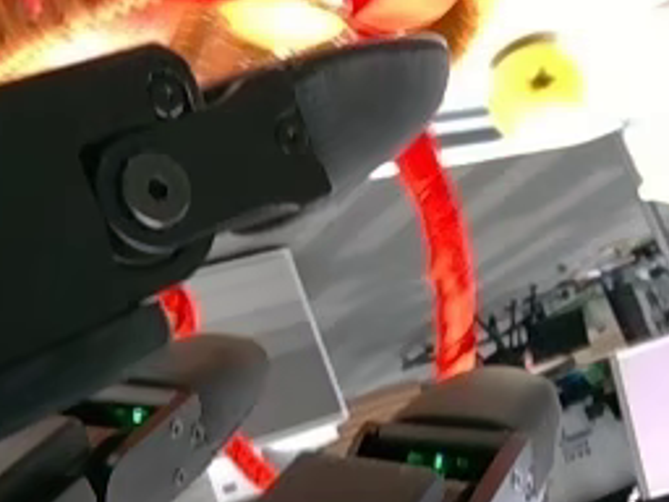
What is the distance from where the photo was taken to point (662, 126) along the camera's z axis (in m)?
0.594

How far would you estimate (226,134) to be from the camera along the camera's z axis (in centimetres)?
9.6

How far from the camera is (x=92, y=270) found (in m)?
0.087

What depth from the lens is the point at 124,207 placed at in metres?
0.088
